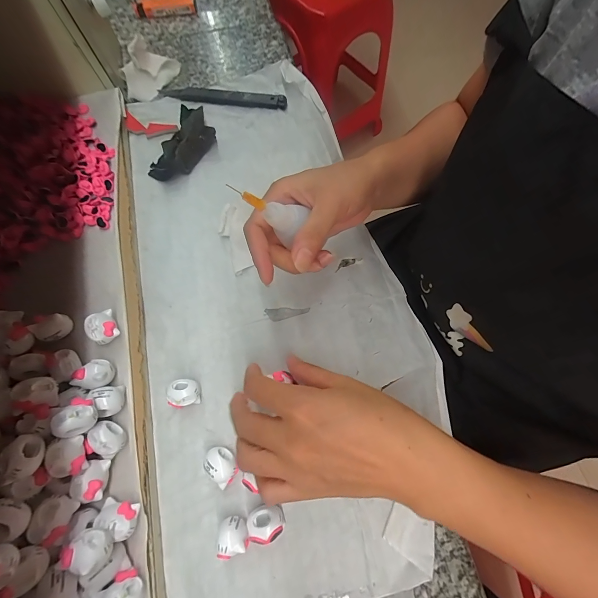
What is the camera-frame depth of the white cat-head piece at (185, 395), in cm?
24.3
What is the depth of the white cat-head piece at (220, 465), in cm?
22.7
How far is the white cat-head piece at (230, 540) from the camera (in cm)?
21.1
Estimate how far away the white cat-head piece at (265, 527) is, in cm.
21.5
